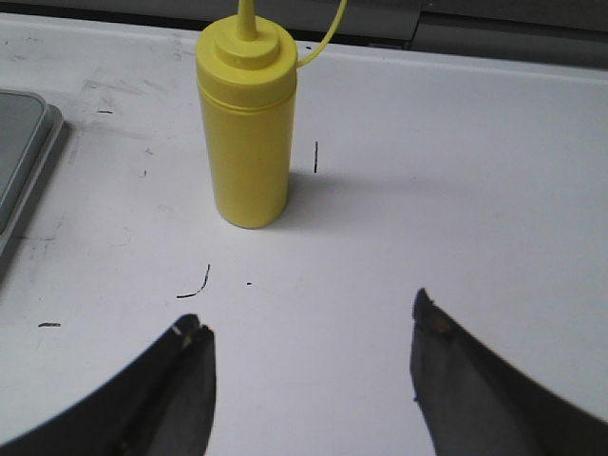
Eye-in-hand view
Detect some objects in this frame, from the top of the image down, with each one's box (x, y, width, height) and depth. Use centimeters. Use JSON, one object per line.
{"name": "yellow squeeze bottle", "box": [196, 0, 151, 228], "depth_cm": 26.6}
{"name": "gray metal tray", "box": [0, 90, 64, 166], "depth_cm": 39.4}

